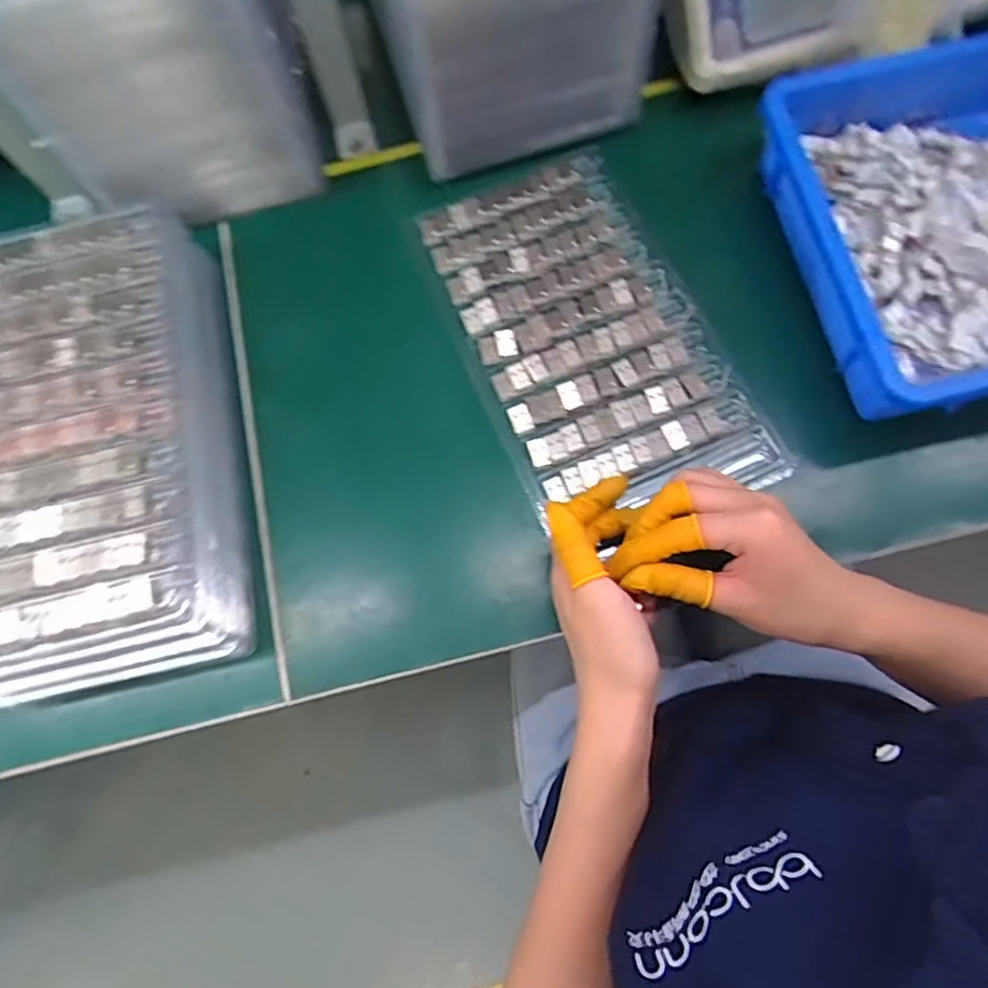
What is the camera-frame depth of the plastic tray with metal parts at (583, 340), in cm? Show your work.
Edges: (530, 174), (661, 488)
Physical size across the view ≈ 24.0 cm
Apparent size = √((661 − 530)² + (488 − 174)²) = 340 px
Focal length ≈ 630 px
Distance = focal length × physical size / apparent size = 630 × 24.0 / 340 = 44.5 cm
